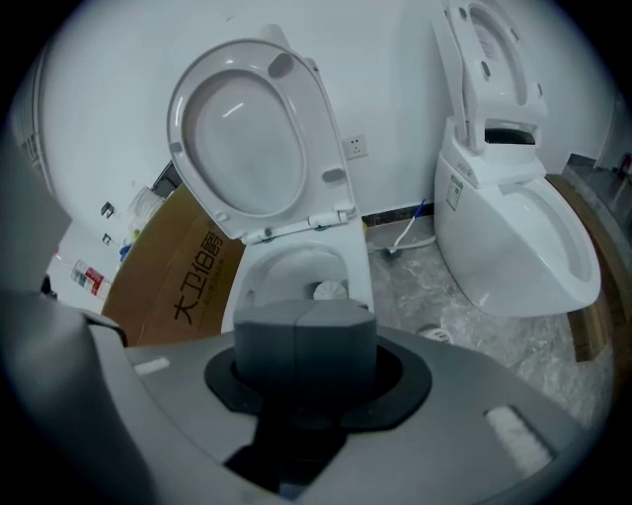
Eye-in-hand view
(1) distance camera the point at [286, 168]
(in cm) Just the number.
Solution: 25.7
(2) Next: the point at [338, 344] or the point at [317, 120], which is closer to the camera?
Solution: point at [338, 344]
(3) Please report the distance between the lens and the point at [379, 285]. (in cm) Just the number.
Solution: 60.8
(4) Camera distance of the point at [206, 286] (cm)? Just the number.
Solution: 44.8
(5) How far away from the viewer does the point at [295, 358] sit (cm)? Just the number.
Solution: 6.3
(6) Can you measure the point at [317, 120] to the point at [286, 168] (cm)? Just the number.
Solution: 10.2
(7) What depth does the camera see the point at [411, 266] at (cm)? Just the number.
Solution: 59.3
